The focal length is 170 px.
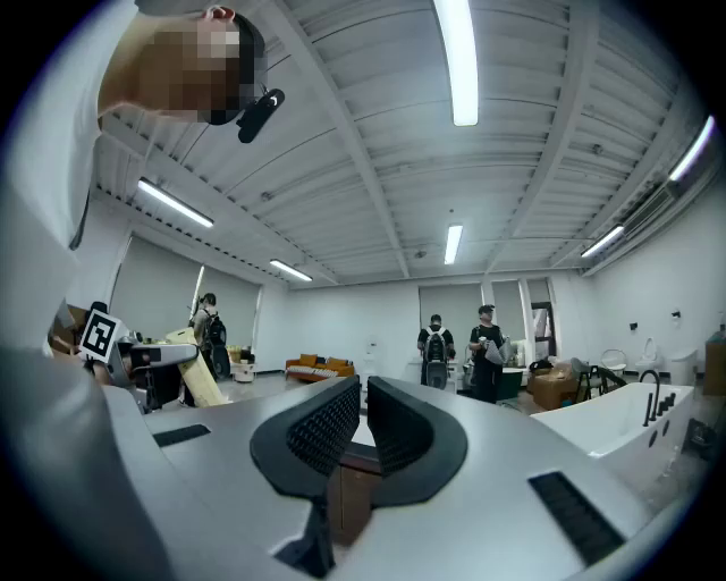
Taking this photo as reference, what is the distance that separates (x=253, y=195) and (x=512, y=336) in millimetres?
5460

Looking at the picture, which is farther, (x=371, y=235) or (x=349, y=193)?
(x=371, y=235)

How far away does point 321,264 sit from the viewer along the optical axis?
12.829ft

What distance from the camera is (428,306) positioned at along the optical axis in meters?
3.988

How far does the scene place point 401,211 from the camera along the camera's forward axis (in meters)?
2.198

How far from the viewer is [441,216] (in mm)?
2209

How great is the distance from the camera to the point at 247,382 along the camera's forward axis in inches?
124.10

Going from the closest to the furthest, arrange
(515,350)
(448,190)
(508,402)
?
(448,190), (508,402), (515,350)

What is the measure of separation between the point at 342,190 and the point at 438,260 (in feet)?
8.317

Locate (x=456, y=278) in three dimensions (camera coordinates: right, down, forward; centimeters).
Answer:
(223.7, -33.6, 391.7)

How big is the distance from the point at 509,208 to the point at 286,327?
5.906m

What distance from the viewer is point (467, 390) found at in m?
2.975

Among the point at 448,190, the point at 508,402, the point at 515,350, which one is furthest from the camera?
the point at 515,350

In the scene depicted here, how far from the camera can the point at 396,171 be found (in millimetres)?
1595

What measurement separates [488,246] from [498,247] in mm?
197

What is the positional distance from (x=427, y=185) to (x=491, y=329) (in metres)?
2.075

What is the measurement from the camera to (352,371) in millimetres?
3974

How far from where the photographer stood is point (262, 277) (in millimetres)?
4435

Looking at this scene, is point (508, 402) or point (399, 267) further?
point (399, 267)

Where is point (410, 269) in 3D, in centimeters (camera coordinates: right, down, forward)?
(108.1, -55.1, 406.1)

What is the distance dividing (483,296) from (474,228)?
6.317ft

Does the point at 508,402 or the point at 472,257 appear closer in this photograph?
the point at 508,402

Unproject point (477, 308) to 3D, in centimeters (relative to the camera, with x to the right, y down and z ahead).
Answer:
(262.2, 37.3, 361.4)
